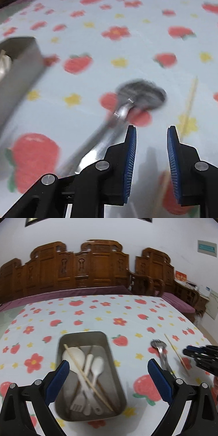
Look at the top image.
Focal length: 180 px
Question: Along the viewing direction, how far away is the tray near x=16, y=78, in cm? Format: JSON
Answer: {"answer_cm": 23.7}

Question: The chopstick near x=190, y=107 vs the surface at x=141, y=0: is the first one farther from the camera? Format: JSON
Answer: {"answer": false}

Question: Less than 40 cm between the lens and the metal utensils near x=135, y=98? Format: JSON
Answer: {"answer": true}

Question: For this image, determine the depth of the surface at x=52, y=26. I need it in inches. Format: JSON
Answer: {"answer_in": 16.3}

